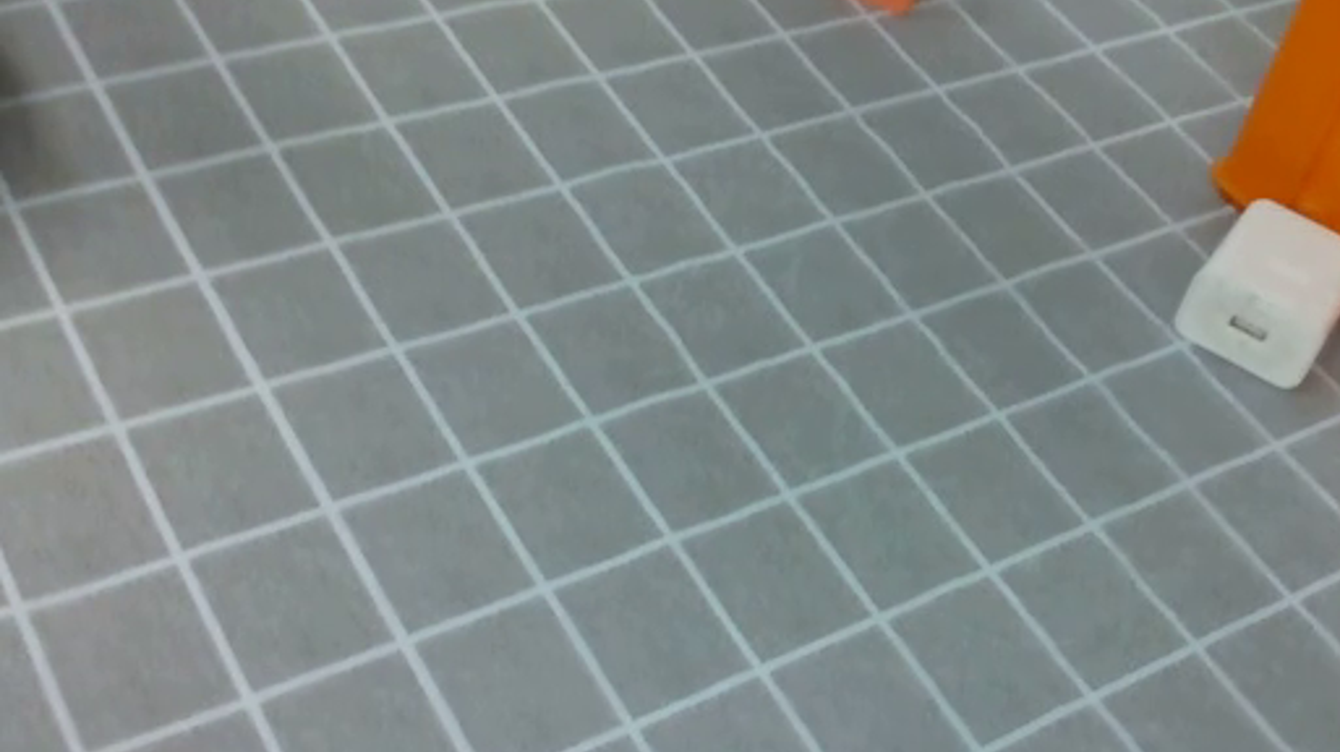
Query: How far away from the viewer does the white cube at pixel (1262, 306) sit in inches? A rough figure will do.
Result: 21
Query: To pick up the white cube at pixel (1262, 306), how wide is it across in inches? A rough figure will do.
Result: 2
